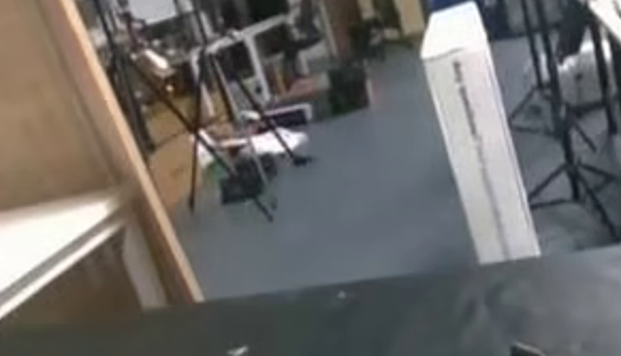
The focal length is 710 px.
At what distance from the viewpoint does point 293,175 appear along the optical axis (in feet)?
13.975

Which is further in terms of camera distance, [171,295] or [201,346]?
[171,295]

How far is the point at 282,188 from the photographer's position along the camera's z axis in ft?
13.438

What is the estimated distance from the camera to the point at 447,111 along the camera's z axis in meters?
1.221

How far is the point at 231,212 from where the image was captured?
3.946 m

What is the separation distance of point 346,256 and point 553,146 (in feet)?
4.045

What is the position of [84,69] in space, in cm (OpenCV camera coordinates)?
(-41.1, -19.8, 131.4)

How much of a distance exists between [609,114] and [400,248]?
3.964 feet

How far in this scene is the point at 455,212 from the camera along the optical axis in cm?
295.7

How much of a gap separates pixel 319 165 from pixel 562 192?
181.8 centimetres

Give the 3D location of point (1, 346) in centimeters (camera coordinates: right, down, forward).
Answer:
(-34.9, 19.1, 80.6)

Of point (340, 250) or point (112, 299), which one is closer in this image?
point (112, 299)

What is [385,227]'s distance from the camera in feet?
9.991

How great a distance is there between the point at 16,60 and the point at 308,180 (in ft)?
8.142

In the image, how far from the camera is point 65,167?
5.825 feet

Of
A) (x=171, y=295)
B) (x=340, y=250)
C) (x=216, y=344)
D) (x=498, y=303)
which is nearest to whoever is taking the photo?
(x=498, y=303)

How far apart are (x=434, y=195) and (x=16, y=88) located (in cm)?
198.6

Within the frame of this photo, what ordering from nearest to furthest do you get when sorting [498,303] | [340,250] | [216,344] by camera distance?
1. [498,303]
2. [216,344]
3. [340,250]

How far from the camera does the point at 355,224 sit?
3187mm

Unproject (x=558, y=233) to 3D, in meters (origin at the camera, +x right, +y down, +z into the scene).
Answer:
(0.870, 0.195, 2.412)

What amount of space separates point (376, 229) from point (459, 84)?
1.895 m

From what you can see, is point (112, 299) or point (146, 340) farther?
point (112, 299)

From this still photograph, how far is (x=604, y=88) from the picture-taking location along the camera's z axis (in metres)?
3.170
